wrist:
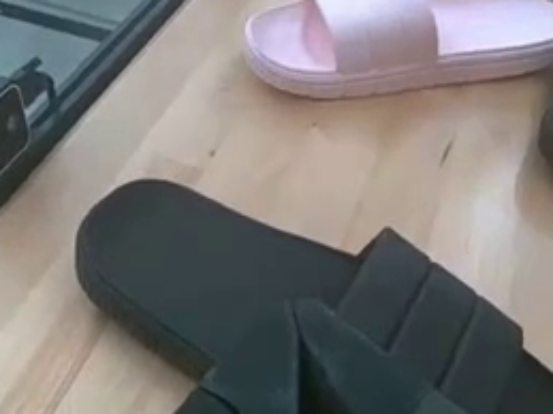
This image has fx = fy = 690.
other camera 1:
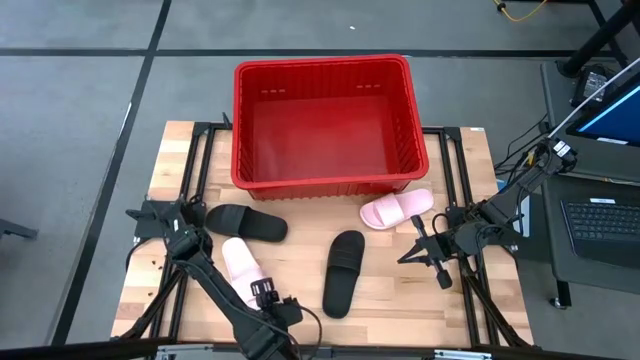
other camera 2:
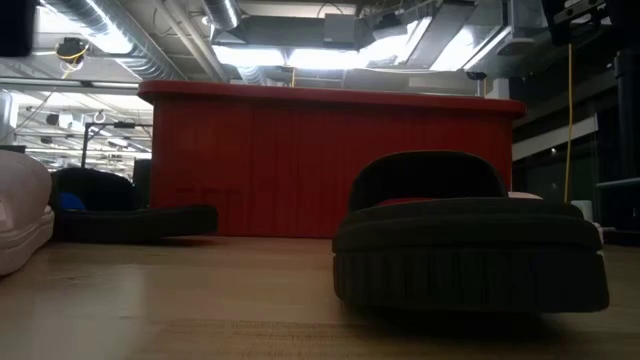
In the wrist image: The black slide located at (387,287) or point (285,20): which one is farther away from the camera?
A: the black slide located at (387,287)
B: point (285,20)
B
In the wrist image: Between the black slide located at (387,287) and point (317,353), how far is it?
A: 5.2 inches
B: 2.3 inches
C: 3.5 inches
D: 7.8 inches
D
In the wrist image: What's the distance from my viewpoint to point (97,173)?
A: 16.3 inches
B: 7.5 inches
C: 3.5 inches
A
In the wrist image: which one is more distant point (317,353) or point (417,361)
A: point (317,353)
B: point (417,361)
B
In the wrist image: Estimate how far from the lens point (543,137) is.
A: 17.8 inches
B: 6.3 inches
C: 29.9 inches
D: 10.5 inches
A
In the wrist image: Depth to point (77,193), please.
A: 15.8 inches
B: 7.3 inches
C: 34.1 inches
A
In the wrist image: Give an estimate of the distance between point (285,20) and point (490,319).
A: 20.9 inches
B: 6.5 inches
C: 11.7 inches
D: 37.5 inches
C
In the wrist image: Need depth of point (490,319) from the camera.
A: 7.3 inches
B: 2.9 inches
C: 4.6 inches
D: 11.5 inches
D
